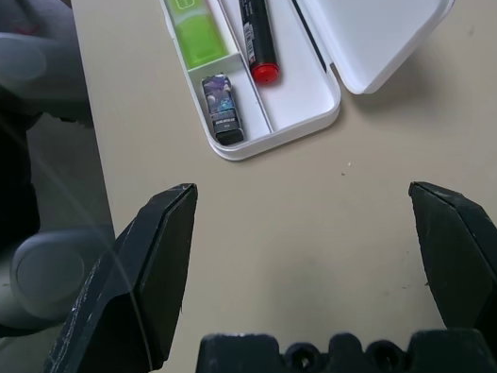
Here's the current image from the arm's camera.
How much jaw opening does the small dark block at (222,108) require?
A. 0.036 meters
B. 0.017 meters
B.
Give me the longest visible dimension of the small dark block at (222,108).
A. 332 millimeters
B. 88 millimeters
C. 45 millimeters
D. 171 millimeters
C.
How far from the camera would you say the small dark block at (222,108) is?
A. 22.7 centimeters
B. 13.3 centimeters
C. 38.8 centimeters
A.
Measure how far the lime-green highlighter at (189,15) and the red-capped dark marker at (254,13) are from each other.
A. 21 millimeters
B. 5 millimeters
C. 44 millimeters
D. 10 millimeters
C.
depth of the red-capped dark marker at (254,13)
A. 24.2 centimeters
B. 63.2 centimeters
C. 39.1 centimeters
A.
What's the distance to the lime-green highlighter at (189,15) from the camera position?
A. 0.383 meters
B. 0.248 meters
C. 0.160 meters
B.
